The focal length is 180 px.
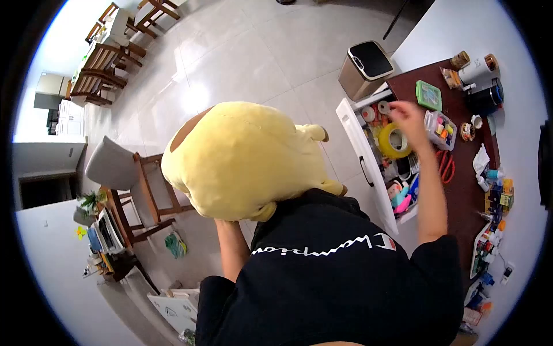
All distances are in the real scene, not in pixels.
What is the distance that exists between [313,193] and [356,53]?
84.6 cm

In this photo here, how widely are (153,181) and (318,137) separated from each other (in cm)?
94.8

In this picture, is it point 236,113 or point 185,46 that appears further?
point 185,46

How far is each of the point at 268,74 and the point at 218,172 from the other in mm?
1200

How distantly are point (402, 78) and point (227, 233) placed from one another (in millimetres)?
692

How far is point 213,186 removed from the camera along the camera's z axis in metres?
0.309

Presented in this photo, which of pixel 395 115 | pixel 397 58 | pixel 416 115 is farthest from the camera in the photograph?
pixel 397 58

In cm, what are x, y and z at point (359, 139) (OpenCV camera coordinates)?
(24.3, -8.3, 52.1)

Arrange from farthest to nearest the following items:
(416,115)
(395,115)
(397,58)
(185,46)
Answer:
(185,46) > (397,58) > (395,115) > (416,115)

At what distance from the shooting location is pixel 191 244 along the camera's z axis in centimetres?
153.2

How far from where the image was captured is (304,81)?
4.079 ft

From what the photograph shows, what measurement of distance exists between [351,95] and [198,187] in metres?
1.216

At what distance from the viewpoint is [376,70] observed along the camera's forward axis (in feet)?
2.646

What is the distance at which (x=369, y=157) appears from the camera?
50.5cm

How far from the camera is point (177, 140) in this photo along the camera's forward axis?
13.78 inches

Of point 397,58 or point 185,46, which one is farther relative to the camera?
point 185,46

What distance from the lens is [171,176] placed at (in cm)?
35.3

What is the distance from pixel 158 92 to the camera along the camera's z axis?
1.544m

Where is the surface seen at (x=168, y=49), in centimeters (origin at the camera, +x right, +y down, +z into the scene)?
(-146.1, -148.7, 153.6)

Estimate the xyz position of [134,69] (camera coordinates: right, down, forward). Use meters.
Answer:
(-1.949, -1.268, 1.446)

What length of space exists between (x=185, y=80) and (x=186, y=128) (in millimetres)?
1546

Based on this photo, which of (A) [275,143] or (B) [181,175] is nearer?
(B) [181,175]

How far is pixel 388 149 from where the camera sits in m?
0.540
